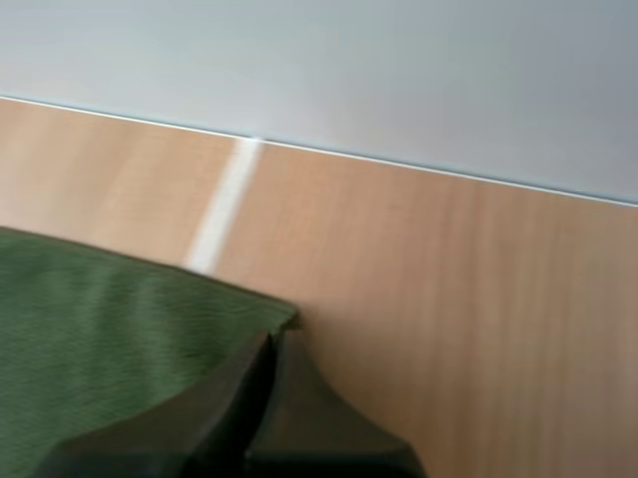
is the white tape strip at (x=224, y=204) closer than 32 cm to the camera yes
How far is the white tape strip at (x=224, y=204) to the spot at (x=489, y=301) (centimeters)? 11.4
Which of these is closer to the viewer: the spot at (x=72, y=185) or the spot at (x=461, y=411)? spot at (x=461, y=411)
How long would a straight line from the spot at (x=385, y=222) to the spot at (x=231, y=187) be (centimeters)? 7.0
